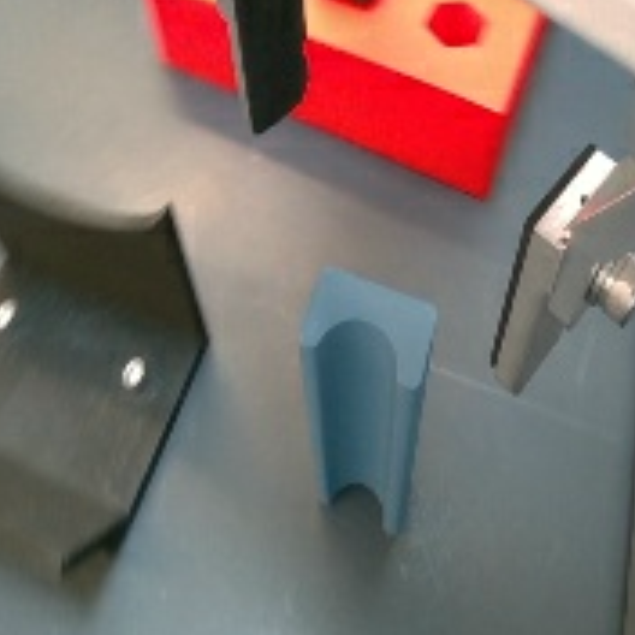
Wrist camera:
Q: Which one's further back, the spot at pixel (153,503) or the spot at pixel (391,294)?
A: The spot at pixel (153,503)
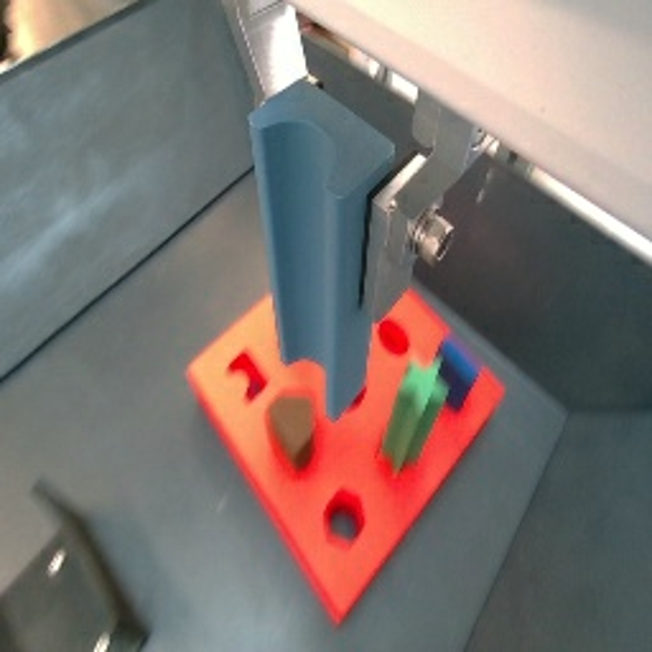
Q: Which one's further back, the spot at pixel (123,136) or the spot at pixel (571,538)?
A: The spot at pixel (123,136)
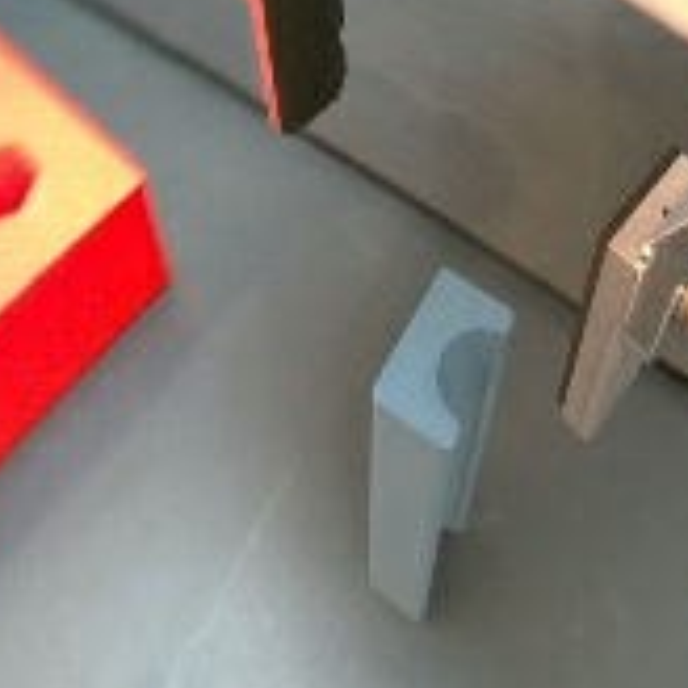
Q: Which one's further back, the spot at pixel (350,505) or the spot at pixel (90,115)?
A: The spot at pixel (90,115)
